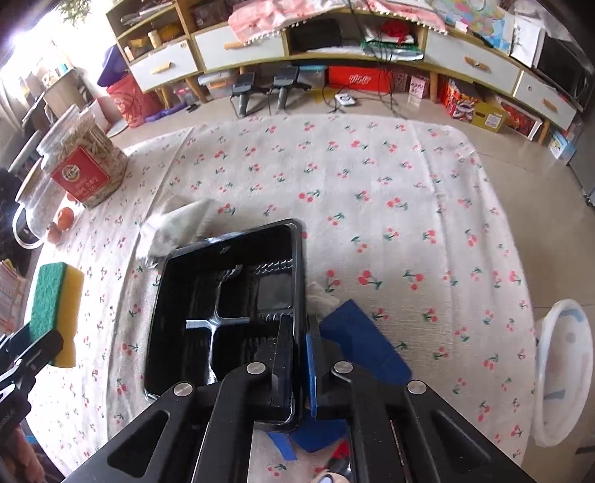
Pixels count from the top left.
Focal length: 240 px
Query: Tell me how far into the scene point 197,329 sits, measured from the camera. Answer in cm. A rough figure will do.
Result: I'd estimate 15 cm.
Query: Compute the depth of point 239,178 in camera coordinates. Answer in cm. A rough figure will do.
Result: That's 24 cm.
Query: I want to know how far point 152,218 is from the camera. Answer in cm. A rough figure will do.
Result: It's roughly 19 cm from the lens.
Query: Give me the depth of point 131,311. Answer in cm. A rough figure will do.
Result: Somewhere near 18 cm.
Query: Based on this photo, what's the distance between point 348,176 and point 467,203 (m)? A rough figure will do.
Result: ~0.13 m
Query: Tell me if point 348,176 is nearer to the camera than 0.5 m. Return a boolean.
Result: True
